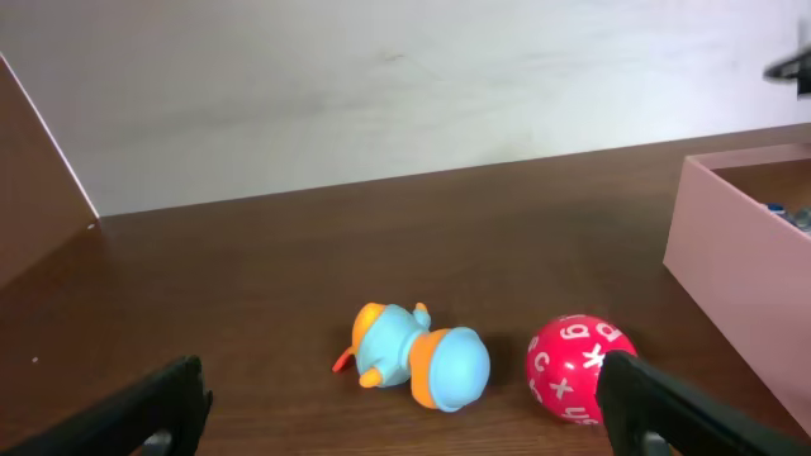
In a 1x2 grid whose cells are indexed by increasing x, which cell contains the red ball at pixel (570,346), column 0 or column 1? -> column 1
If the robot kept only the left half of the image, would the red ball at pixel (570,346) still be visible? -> no
